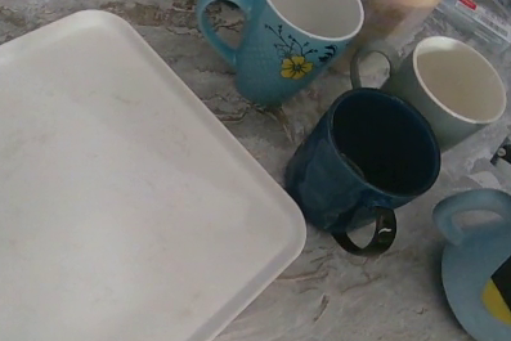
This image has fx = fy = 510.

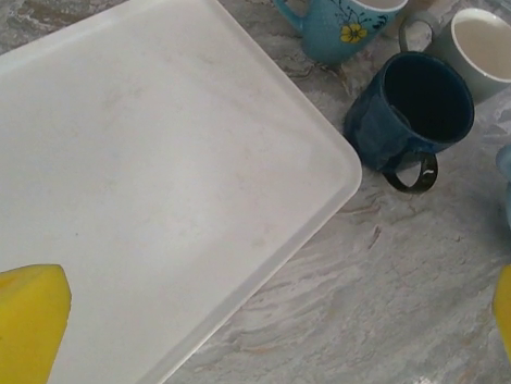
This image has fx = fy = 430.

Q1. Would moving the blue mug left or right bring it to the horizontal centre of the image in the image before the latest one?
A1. left

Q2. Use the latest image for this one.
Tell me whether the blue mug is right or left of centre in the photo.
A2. right

